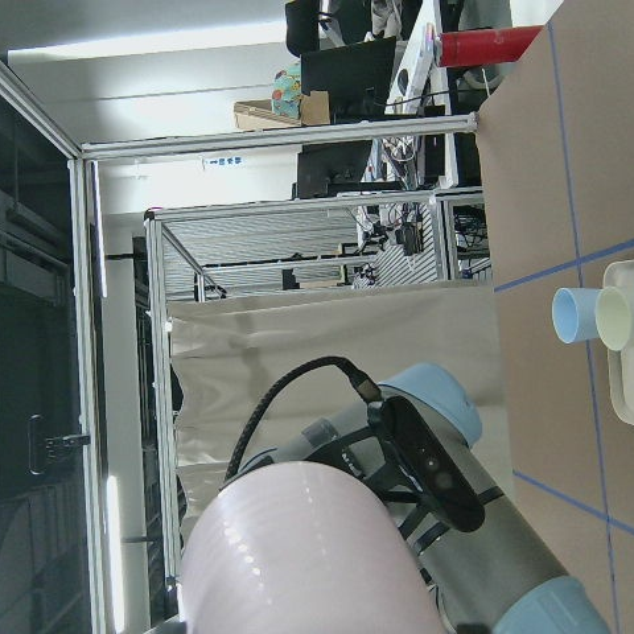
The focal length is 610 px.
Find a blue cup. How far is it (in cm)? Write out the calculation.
Location: (575, 304)
Edges: (575, 288), (575, 341)
Size in pixels = 341 - 288 = 53 px
Actual size ~ 6.9 cm
Distance from the camera = focal length * actual size / size in pixels = 610 * 6.9 / 53 = 79.4 cm
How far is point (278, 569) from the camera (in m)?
0.18
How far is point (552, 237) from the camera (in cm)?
104.2
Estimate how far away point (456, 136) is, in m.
1.97
